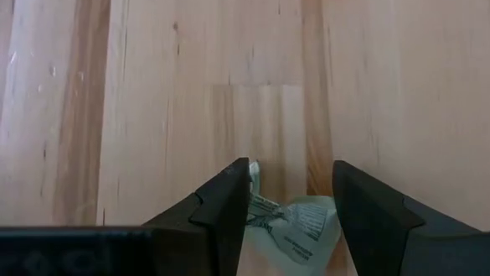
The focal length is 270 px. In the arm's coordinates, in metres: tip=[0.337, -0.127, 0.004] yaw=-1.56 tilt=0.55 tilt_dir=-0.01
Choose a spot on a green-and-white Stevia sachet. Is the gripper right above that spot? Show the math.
Green-and-white Stevia sachet: at (296, 226)
Going straight down, the gripper lands at: (292, 175)
Gap right in the picture ≈ 0.001 m
Gap up in the picture ≈ -0.021 m
Picture right, in the arm's axes = (cos(yaw), sin(yaw)) = (cos(-1.56), sin(-1.56)) = (0.011, -1.000)
Picture up, in the arm's axes = (-sin(yaw), cos(yaw)) = (1.000, 0.011)
Move = gap right × picture right + gap up × picture up = 0.001 × (0.011, -1.000) + (-0.021) × (1.000, 0.011) = (-0.021, -0.001) m
Target = tip + move = (0.337, -0.127) + (-0.021, -0.001) = (0.316, -0.128) m
Distance to move = √((-0.021)² + (-0.001)²) = 0.021 m
Lined up (within 0.02 m)? 0.021 ≥ 0.02, so no
